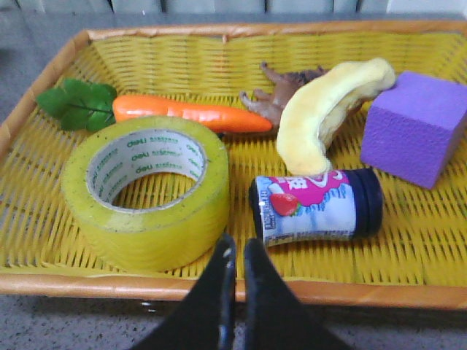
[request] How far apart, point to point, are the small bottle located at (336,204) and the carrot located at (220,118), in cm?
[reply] 13.5cm
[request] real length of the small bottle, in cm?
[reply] 8.0cm
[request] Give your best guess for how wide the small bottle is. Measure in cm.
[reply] 4.0cm
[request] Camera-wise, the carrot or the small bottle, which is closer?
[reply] The small bottle
